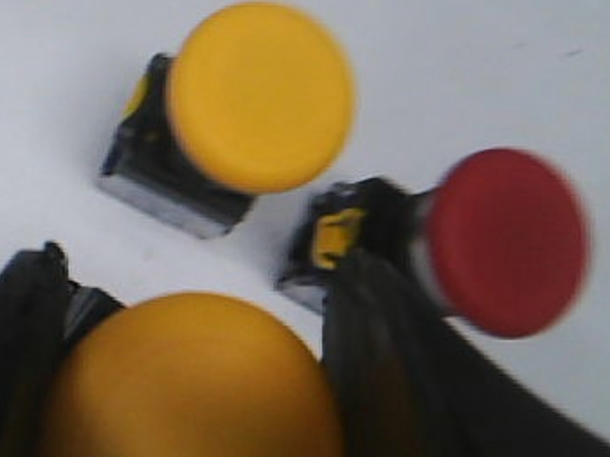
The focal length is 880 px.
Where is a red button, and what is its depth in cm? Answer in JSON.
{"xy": [506, 232], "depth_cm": 17.4}
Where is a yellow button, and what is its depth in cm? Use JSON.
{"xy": [261, 90], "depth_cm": 16.6}
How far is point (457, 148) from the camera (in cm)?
26.3
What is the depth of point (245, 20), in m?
0.17
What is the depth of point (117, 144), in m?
0.20
